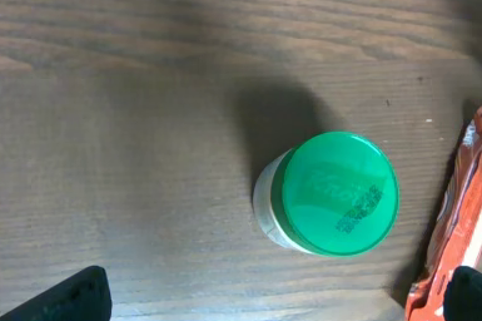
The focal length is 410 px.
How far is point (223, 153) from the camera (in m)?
0.284
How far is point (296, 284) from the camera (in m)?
0.279
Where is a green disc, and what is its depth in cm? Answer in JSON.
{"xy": [334, 183], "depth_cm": 21.2}
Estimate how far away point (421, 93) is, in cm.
33.2
